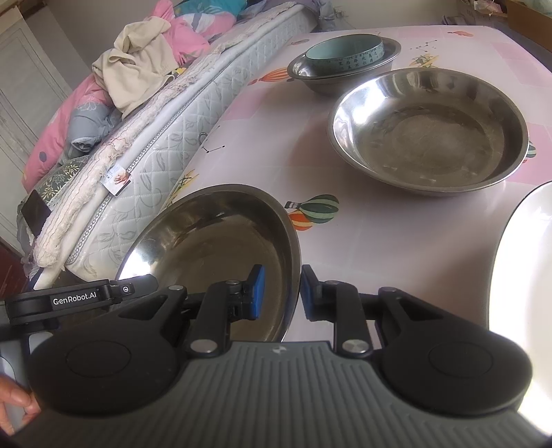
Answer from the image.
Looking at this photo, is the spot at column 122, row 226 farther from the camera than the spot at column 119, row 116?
no
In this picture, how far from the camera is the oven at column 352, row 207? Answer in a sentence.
No oven in view, so I can't say.
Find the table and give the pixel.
column 379, row 234
